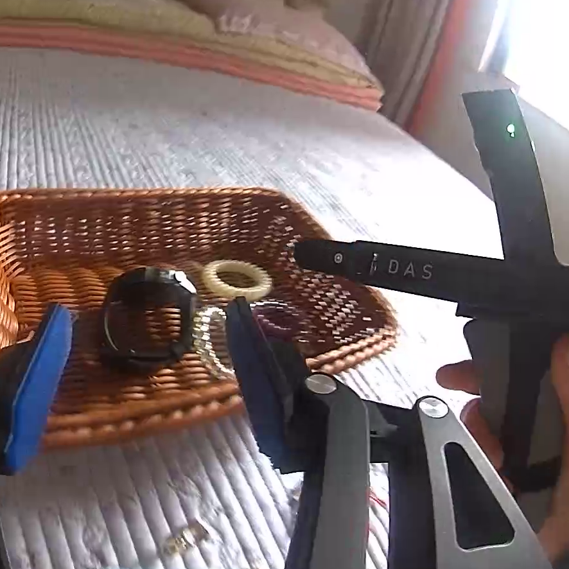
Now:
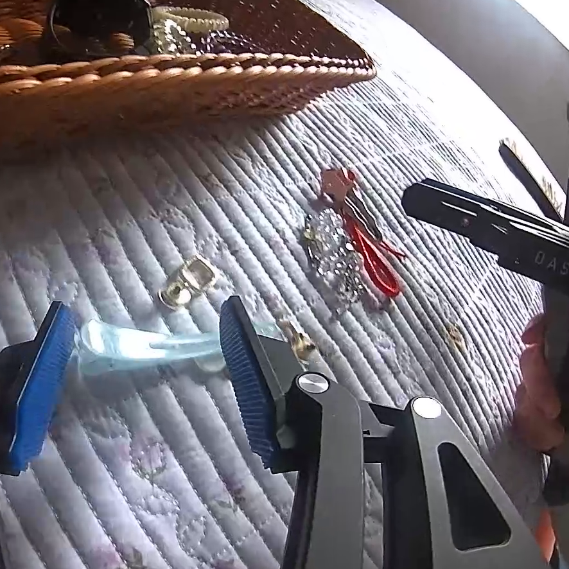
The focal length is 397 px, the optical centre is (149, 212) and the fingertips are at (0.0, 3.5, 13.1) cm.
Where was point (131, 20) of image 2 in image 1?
[178, 303]
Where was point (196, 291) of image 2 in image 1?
[191, 545]
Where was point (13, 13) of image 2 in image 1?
[79, 262]
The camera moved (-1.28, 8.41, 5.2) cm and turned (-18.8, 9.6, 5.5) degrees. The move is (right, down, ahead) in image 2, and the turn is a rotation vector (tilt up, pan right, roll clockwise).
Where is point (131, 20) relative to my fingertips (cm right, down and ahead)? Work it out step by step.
Same point in image 1: (178, 303)
Lens distortion: too large to triangulate
Depth by eye: about 20.5 cm
Right of the camera: about -1.0 cm
Down from the camera: about -10.8 cm
Offset = (right, down, depth) - fingertips = (-1.0, -10.8, 20.5) - (0.0, 3.5, 13.1) = (-1.0, -14.3, 7.4) cm
Between the fingers? no
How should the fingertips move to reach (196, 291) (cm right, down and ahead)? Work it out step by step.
Same point in image 1: (191, 545)
Lens distortion: too large to triangulate
Depth by eye: about 15.3 cm
Right of the camera = (x - centre x) * depth / focal length = (196 - 149) * 15.3 / 397 = 1.8 cm
Down from the camera = (y - centre y) * depth / focal length = (291 - 212) * 15.3 / 397 = 3.0 cm
Offset = (right, down, depth) - fingertips = (1.8, 3.0, 15.3) - (0.0, 3.5, 13.1) = (1.8, -0.5, 2.2) cm
Between the fingers? no
